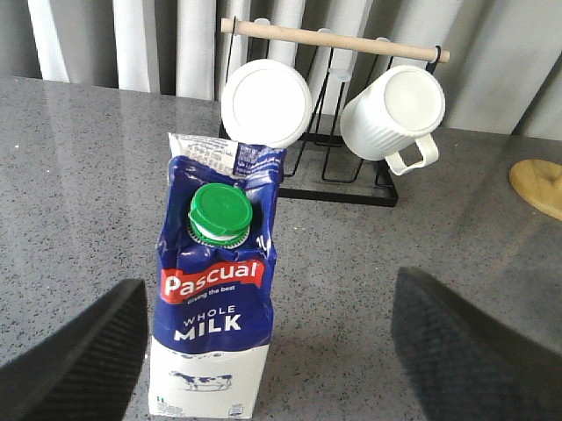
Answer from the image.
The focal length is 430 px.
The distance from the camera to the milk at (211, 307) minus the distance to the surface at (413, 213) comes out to -30.7 centimetres.
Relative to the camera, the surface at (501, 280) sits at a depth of 47.2 centimetres.
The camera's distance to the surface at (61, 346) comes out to 7.8 centimetres.
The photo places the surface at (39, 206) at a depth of 44.1 centimetres.
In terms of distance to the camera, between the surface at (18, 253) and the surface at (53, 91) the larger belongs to the surface at (53, 91).
